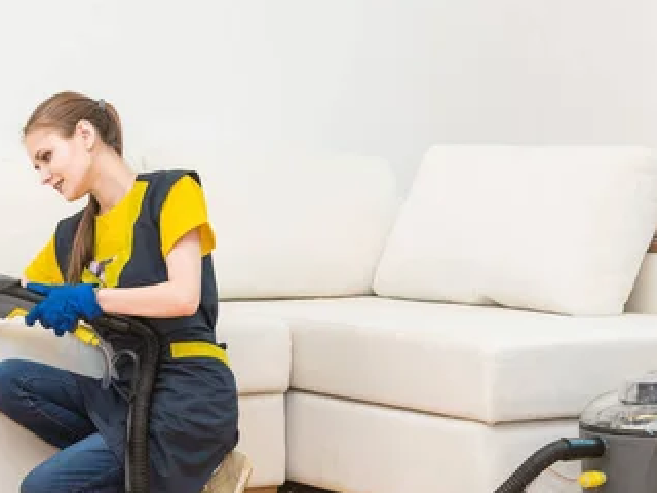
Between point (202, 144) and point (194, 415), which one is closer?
point (194, 415)

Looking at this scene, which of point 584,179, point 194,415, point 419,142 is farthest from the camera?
point 419,142

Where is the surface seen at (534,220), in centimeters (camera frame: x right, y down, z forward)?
(46, -6, 410)

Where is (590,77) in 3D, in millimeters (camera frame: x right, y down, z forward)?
(793, -514, 5566)

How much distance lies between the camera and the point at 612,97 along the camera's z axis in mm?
5609

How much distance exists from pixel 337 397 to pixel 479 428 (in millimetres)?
497

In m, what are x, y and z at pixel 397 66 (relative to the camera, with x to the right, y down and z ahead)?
(0.20, -0.51, 5.22)

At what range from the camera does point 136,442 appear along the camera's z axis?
332cm

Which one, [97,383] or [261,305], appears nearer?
[97,383]

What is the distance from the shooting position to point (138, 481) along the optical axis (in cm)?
332

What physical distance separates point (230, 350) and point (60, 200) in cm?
66

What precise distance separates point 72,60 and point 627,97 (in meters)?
1.84

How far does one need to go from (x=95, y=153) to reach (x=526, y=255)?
108 centimetres

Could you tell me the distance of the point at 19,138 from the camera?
15.1ft

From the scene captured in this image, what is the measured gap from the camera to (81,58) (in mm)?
4687

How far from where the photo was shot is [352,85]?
16.9 feet

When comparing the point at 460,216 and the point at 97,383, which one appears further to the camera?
the point at 460,216

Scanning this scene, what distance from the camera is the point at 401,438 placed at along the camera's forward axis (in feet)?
12.0

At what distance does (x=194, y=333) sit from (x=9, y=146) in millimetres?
1251

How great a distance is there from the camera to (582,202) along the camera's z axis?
13.3 ft

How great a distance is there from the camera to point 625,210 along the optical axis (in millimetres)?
4035

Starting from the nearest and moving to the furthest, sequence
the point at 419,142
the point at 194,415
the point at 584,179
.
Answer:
the point at 194,415
the point at 584,179
the point at 419,142

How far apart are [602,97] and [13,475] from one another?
2.62 metres
